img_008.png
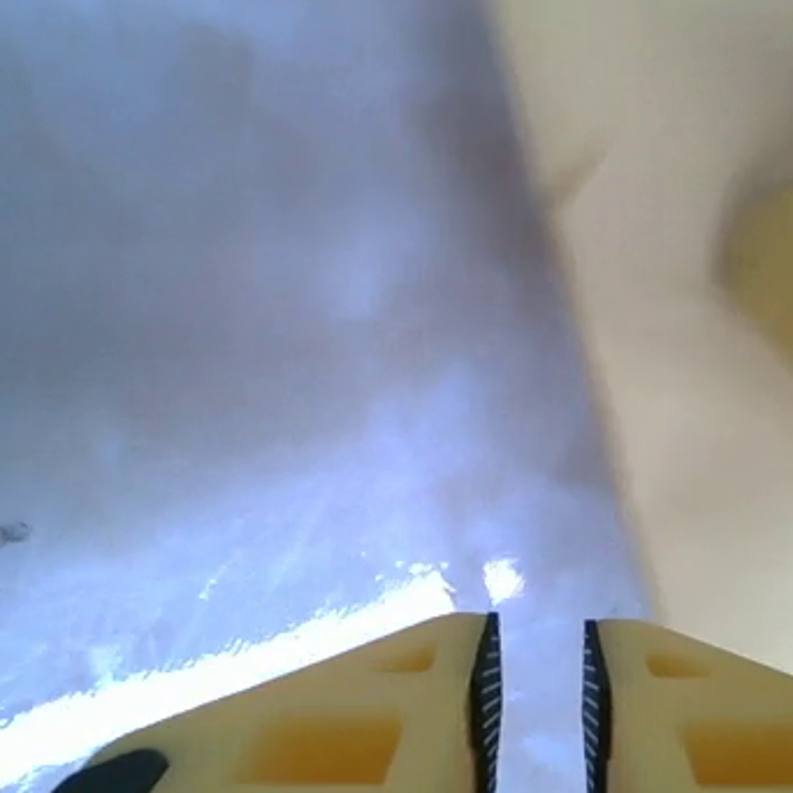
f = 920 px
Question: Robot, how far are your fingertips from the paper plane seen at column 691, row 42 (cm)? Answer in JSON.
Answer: {"value_cm": 13.3}

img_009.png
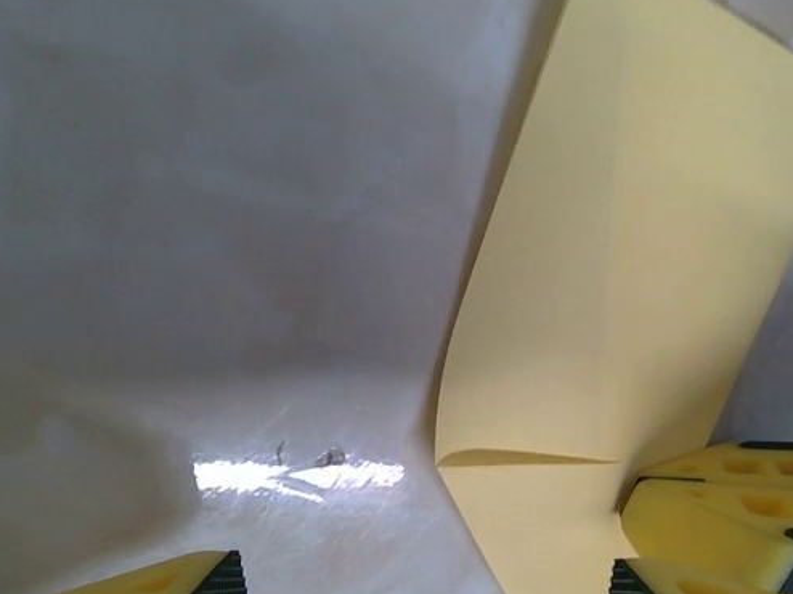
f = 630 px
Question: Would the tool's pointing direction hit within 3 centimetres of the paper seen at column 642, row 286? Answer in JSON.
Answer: {"value": false}

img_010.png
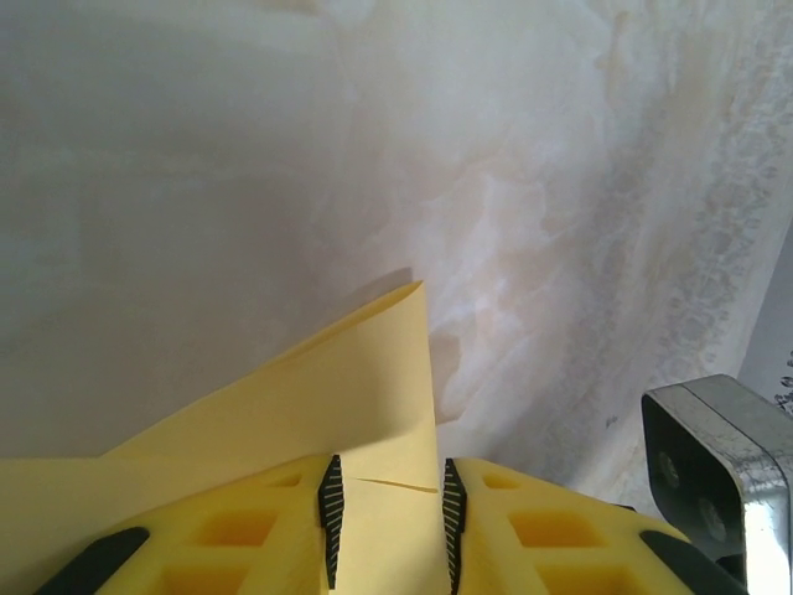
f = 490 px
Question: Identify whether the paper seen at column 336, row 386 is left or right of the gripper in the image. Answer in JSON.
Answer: {"value": "left"}

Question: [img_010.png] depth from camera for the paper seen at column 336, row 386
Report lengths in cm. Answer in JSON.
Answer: {"value_cm": 8.9}

